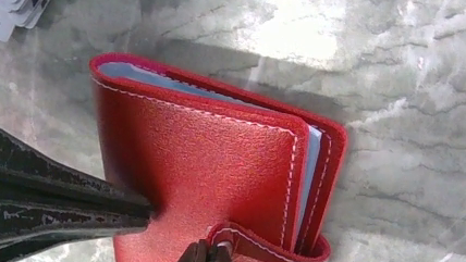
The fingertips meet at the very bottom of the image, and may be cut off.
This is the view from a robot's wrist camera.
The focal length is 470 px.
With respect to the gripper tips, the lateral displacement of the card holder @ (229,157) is 0.6 cm right.
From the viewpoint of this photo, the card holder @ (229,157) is 13.9 cm away.
